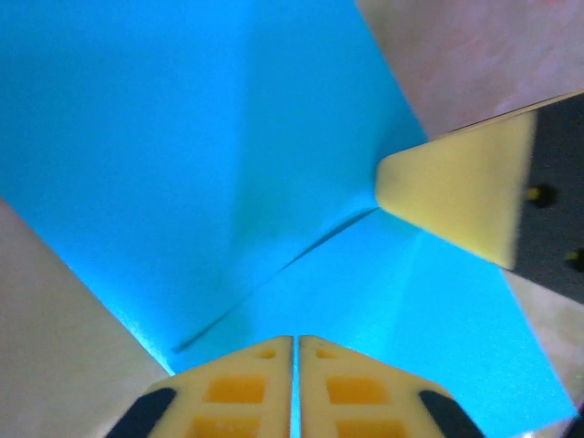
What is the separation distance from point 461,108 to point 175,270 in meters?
0.140

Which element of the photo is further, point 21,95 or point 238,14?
point 238,14

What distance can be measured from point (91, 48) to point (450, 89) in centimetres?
13.7

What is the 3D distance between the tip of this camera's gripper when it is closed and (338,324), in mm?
32

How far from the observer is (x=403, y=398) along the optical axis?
2.43 inches

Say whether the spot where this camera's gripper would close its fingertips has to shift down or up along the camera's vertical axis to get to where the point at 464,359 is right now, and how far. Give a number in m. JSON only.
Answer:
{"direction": "down", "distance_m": 0.022}

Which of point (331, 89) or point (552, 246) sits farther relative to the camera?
point (331, 89)

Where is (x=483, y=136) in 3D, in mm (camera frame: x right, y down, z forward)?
(44, -19, 82)

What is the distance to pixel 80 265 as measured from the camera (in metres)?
0.083

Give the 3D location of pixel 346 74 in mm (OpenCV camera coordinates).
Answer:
(18, -48, 118)

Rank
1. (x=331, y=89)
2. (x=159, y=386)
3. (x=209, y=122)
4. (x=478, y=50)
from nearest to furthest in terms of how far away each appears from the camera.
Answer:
(x=159, y=386)
(x=209, y=122)
(x=331, y=89)
(x=478, y=50)

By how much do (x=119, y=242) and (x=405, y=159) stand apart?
0.259ft

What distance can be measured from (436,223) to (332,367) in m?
0.047

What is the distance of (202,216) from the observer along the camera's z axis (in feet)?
0.317

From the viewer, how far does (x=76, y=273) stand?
82mm

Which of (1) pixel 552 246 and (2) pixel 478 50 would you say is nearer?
(1) pixel 552 246

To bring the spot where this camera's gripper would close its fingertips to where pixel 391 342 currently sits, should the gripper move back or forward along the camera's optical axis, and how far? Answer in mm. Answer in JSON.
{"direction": "forward", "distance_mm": 34}

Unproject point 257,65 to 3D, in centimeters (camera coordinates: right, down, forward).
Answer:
(-1.0, -4.3, 10.1)

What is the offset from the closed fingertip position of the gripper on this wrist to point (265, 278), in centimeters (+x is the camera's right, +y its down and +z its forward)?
(-0.9, -1.2, 1.4)

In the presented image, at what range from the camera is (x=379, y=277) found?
4.99 inches

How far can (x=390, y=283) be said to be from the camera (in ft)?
0.420

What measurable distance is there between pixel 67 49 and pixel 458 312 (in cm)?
14.0

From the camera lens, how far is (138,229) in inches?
3.48

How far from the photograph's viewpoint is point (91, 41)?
7.8 centimetres

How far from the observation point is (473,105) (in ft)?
0.541

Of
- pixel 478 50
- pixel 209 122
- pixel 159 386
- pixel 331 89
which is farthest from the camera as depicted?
pixel 478 50

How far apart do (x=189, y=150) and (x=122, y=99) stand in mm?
19
